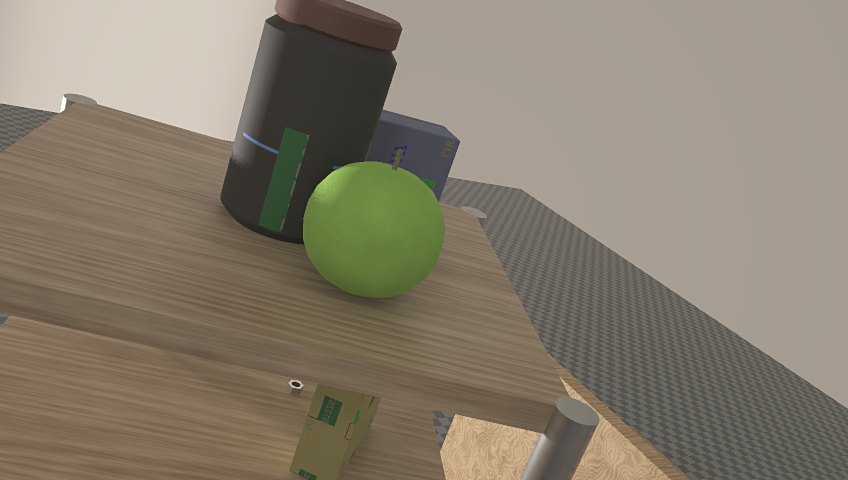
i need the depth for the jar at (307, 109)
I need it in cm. 38.1 cm
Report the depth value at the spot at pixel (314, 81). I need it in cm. 37.6 cm
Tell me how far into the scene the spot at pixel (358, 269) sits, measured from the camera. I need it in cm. 35.0 cm
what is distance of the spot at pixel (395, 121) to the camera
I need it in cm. 48.7 cm
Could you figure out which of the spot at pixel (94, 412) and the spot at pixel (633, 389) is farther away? the spot at pixel (633, 389)
